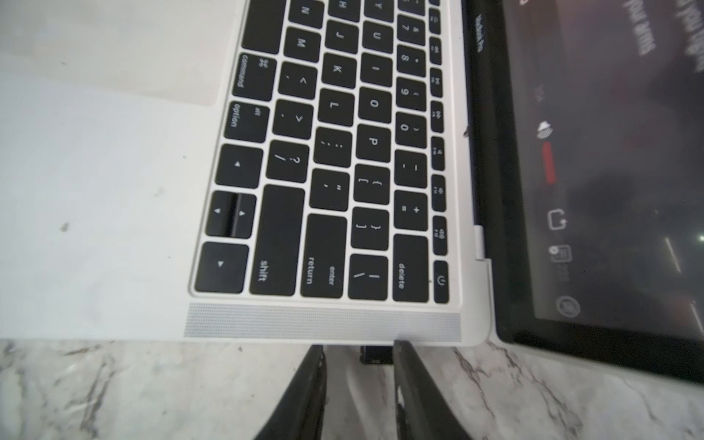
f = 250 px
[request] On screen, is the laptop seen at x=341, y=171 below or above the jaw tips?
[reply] above
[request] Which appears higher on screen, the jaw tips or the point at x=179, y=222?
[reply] the point at x=179, y=222
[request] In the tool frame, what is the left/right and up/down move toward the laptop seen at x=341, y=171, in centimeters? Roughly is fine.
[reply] 1 centimetre left and 6 centimetres up
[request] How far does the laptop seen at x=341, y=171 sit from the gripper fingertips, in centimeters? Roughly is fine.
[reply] about 7 centimetres
